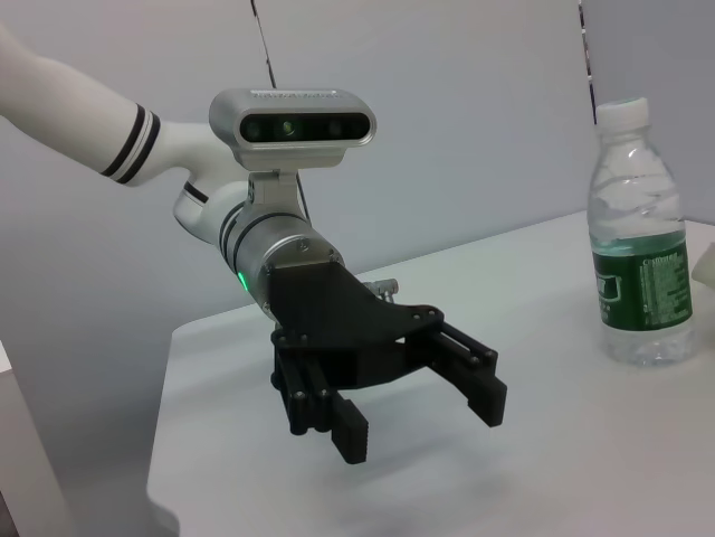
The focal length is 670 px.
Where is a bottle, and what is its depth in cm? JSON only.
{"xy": [637, 226], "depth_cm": 44.0}
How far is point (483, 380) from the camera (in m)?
0.342
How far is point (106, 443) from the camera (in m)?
0.883
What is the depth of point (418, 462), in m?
0.422
